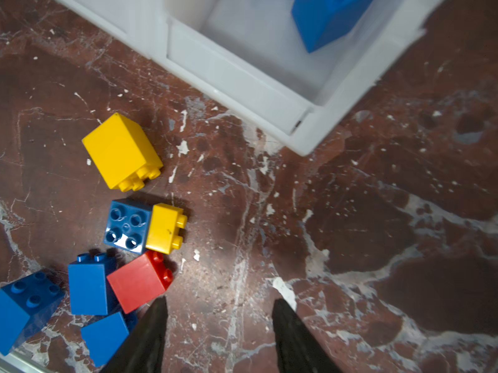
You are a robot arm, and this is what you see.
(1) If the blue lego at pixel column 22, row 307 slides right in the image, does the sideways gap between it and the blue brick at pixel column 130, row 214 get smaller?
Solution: yes
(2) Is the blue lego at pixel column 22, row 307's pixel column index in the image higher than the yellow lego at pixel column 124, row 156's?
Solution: no
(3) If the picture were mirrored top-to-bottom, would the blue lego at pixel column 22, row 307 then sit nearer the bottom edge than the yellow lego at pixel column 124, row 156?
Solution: no
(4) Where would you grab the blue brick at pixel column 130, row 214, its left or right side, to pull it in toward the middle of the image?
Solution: right
